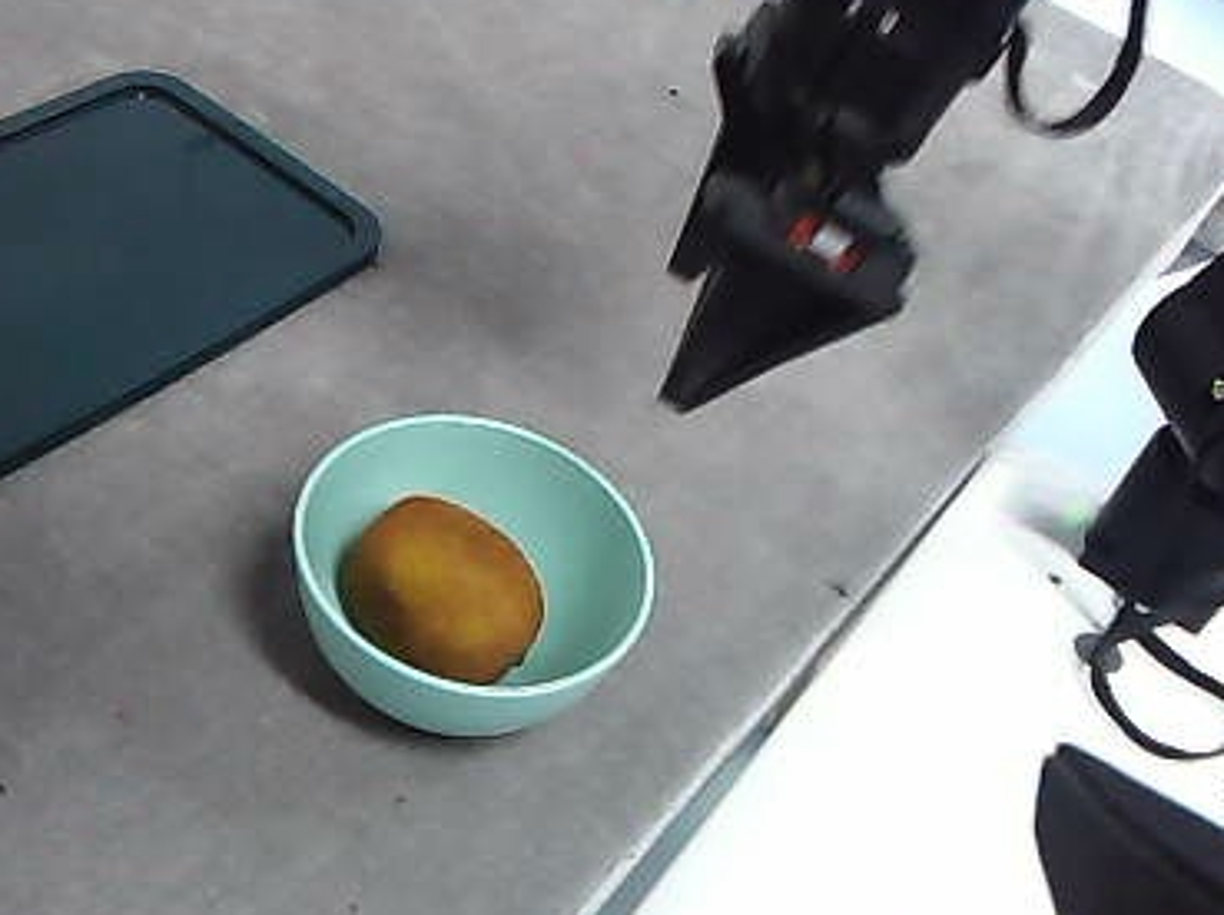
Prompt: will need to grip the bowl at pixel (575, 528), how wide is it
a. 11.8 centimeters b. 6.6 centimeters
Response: a

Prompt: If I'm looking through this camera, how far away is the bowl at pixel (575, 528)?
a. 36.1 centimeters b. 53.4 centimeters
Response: b

